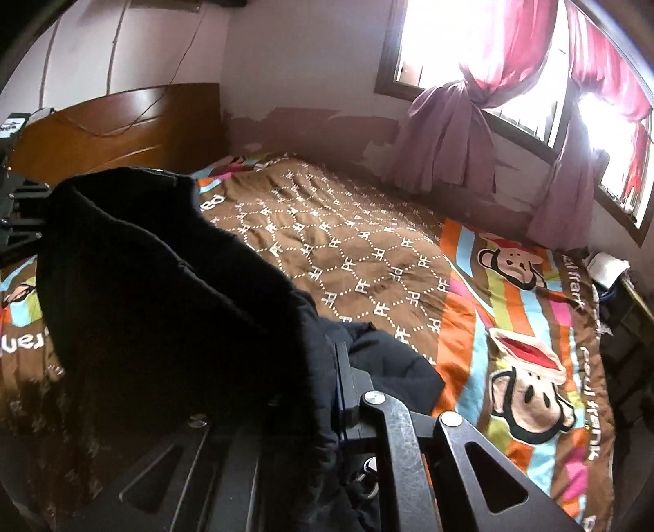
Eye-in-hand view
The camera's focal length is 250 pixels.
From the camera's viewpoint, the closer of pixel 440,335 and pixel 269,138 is pixel 440,335.
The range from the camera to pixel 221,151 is 1229 mm.
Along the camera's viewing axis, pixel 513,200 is 844 mm out.
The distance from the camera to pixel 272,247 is 549 mm.
